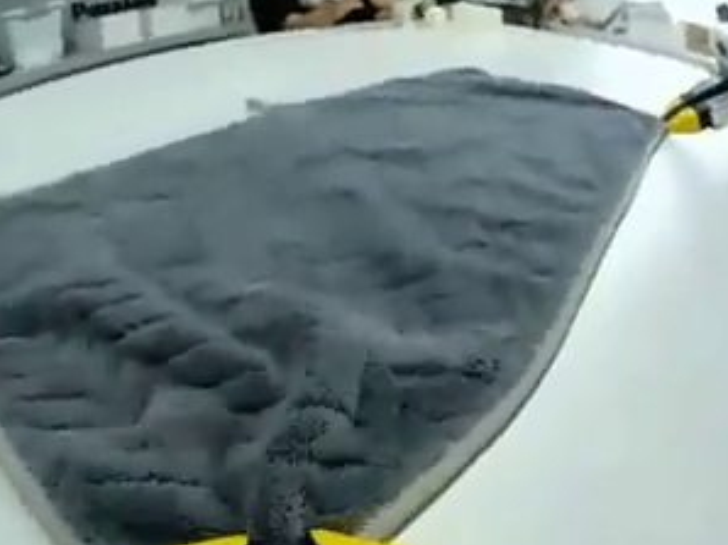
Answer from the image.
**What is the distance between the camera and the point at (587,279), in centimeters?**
approximately 23.5 centimeters

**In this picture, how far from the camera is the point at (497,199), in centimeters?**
approximately 29.7 centimeters

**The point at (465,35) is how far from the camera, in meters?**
approximately 1.280 meters

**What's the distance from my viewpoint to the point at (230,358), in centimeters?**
approximately 16.8 centimeters

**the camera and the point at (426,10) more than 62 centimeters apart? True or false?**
true

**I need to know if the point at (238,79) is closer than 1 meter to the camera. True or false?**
true

